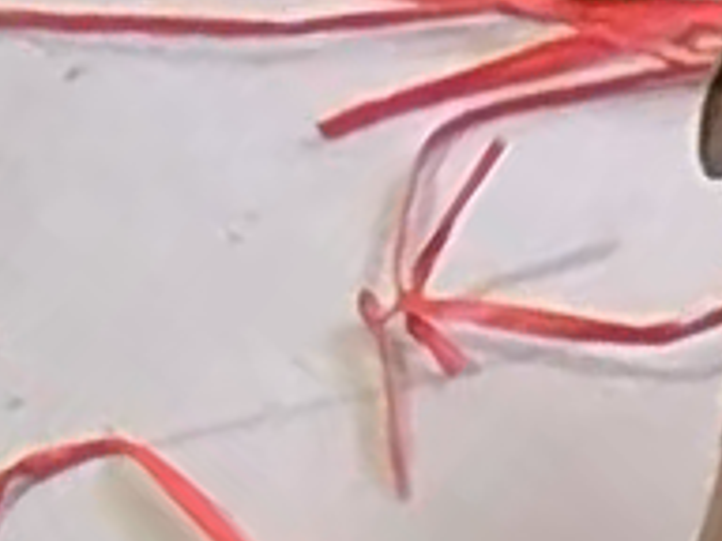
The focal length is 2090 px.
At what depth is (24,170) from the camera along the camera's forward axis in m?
0.654

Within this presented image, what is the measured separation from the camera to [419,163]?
64.6 cm

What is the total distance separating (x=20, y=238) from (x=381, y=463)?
142 millimetres

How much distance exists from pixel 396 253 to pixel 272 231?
0.041 metres

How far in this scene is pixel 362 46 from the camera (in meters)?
0.685

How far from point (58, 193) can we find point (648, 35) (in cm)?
19.9

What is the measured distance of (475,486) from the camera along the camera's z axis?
0.556m

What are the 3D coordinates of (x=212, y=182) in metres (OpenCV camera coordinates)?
(-0.046, -0.027, 0.644)

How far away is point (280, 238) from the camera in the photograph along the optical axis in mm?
627

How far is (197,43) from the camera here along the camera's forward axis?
27.59 inches

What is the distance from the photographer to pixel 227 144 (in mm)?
656

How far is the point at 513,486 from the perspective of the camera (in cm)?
55.2

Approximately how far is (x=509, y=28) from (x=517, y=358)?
0.469 feet

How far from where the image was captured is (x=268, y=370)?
1.933ft

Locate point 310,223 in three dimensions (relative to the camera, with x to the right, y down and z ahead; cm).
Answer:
(-1.5, -1.4, 63.0)

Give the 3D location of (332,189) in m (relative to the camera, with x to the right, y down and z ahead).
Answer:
(-0.009, -0.025, 0.639)

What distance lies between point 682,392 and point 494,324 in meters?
0.063
